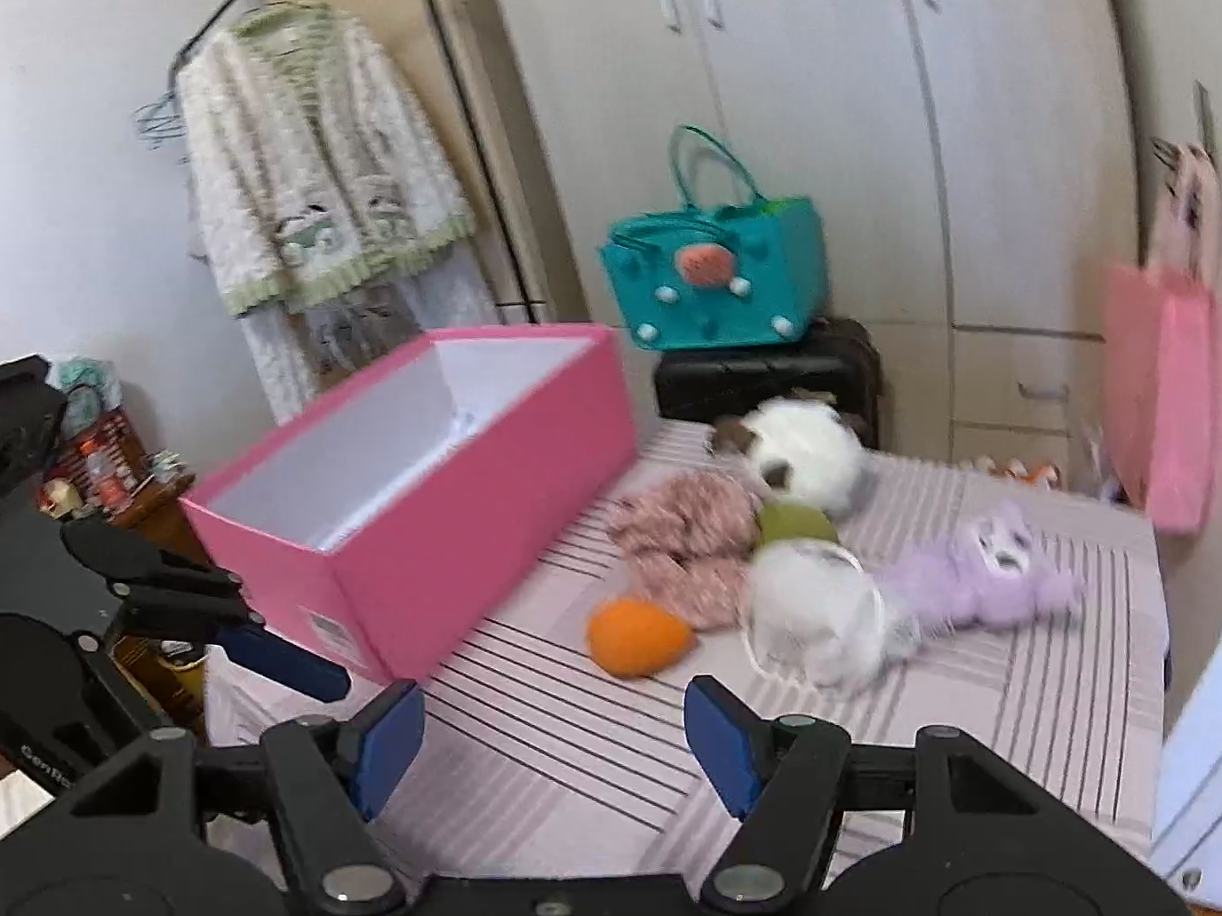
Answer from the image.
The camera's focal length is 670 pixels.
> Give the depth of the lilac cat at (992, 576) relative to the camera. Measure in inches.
roughly 11.2 inches
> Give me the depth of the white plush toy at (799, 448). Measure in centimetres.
roughly 38.2 centimetres
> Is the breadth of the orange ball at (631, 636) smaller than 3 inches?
yep
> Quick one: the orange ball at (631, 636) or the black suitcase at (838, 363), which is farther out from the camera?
the black suitcase
